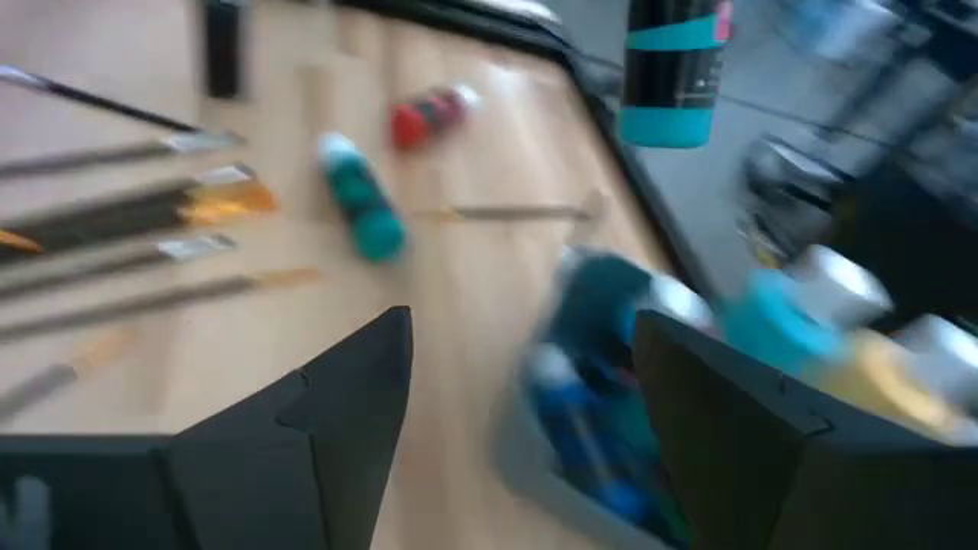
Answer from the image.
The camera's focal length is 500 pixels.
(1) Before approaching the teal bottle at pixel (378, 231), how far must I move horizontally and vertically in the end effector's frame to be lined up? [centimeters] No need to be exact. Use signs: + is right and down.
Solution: [-8, 3]
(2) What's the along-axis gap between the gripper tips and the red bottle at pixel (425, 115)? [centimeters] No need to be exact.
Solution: 34
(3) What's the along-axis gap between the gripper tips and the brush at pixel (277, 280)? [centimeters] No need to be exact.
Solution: 19
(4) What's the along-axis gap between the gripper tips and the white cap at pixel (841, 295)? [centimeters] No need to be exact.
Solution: 10
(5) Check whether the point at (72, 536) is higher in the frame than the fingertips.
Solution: No
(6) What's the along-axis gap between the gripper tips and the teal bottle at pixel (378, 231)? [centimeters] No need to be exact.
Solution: 21
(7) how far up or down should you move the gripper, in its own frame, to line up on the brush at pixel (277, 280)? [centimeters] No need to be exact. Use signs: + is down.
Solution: 5
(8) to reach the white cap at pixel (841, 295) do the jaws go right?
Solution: Yes
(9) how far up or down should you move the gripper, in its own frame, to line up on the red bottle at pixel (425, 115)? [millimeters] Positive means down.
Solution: -38
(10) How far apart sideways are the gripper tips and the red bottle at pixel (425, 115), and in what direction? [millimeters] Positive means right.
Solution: -61
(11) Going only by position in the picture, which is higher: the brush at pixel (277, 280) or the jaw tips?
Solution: The brush at pixel (277, 280)
